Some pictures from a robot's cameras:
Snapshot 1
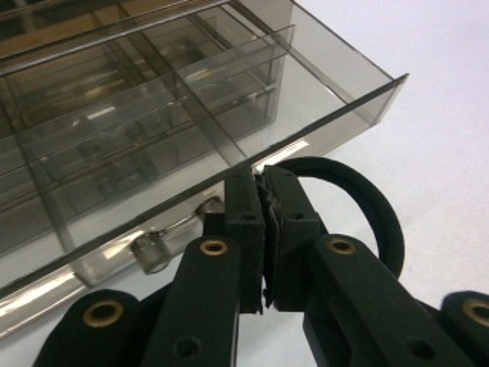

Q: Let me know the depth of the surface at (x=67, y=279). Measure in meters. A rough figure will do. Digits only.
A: 0.10
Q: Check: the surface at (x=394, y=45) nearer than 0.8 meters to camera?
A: Yes
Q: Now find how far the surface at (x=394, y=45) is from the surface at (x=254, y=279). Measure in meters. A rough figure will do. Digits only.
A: 0.32
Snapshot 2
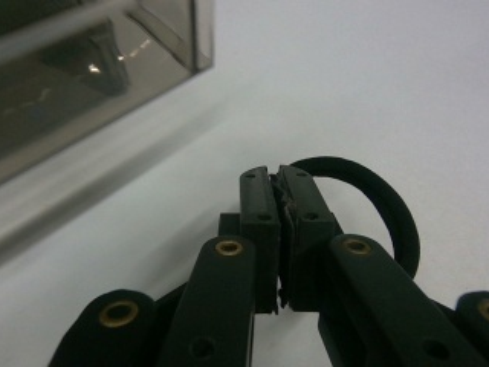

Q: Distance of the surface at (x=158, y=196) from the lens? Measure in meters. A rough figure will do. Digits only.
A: 0.15
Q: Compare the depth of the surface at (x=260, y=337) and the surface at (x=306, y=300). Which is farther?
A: surface at (x=260, y=337)
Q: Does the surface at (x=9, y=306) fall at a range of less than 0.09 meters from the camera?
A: No
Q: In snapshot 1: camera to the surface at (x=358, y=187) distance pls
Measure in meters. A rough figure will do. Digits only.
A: 0.10
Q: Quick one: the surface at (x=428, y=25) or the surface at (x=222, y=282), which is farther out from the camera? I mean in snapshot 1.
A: surface at (x=428, y=25)
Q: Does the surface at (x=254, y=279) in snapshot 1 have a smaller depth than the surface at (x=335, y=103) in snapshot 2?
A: Yes
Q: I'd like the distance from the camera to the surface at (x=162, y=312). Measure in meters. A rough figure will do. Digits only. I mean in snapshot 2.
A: 0.06
